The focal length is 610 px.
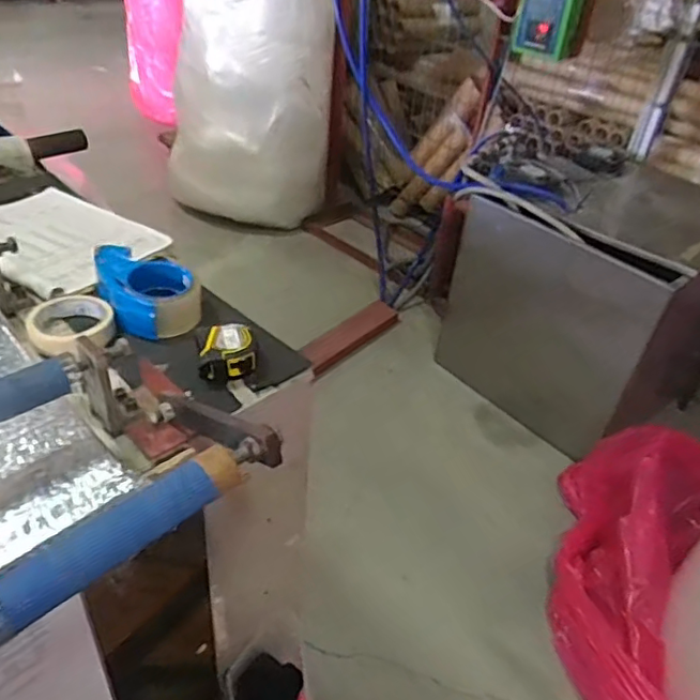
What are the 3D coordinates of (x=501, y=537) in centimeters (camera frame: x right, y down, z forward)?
(35.8, 44.5, 144.3)

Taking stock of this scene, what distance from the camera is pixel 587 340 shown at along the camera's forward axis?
1.589 meters

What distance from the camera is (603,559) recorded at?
1.311m

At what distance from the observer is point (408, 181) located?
2733mm

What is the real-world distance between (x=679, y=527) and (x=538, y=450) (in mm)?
373

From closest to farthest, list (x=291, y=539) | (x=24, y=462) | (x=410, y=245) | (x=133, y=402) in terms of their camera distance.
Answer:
1. (x=24, y=462)
2. (x=133, y=402)
3. (x=291, y=539)
4. (x=410, y=245)

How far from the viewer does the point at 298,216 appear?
2613 millimetres

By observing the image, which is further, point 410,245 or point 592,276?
point 410,245

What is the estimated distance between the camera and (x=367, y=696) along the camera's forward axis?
1107 mm

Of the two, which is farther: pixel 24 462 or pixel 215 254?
pixel 215 254

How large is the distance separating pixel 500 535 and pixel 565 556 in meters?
0.152

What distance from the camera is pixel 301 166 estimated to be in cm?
249.4

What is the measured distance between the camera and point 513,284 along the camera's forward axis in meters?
1.681

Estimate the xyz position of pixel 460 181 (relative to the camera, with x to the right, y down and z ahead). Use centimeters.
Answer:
(35.8, -54.5, 197.1)

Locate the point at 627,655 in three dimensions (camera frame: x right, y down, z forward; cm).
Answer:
(51.1, 56.2, 112.1)

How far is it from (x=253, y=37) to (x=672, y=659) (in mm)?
2210

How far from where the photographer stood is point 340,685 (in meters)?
1.115

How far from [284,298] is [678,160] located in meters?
1.612

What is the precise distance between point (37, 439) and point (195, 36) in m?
2.122

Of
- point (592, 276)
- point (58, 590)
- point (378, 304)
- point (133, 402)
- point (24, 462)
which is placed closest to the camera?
point (58, 590)

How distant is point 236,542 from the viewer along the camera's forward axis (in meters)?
0.809

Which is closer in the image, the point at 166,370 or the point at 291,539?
the point at 166,370

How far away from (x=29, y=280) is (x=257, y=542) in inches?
17.95
